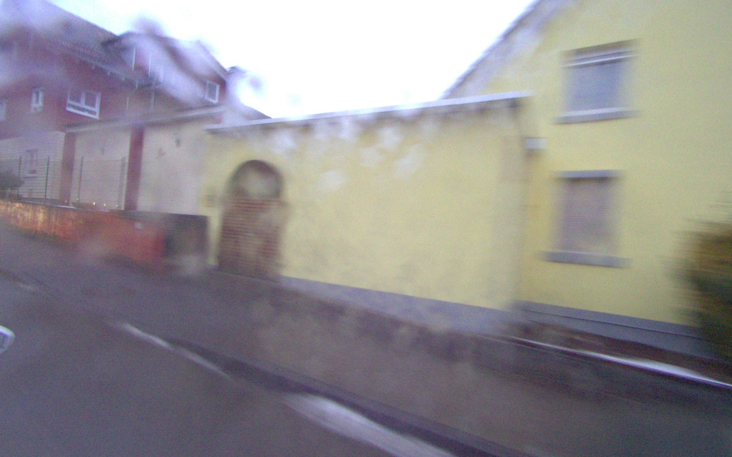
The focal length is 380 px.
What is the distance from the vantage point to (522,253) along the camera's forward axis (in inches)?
294

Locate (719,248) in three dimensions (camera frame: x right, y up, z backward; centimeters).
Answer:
(472, -13, -504)

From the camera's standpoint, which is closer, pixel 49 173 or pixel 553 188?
pixel 553 188

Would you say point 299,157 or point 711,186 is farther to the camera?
point 299,157

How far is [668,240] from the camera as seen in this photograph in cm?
645

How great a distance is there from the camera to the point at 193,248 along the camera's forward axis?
950 cm

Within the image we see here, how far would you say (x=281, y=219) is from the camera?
8.26 metres

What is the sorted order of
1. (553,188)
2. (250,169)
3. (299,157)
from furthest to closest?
1. (250,169)
2. (299,157)
3. (553,188)

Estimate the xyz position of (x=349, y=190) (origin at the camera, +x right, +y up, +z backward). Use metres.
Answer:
(-0.37, 0.93, -7.55)

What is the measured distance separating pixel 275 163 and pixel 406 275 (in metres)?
3.92

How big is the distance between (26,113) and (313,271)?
59.8ft

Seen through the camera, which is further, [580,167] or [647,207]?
[580,167]

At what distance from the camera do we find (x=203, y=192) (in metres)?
9.55

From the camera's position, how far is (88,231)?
384 inches

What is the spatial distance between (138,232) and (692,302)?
10.5 meters

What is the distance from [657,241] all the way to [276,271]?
7274 millimetres

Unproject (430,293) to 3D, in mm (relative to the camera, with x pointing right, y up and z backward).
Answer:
(1111, -931, -6664)

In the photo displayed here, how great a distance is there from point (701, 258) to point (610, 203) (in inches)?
75.4

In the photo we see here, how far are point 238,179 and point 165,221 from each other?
2.47m

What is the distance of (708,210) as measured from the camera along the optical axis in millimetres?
6170

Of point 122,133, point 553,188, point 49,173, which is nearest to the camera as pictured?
point 553,188

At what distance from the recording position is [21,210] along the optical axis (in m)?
11.5

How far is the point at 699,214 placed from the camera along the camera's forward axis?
20.4ft
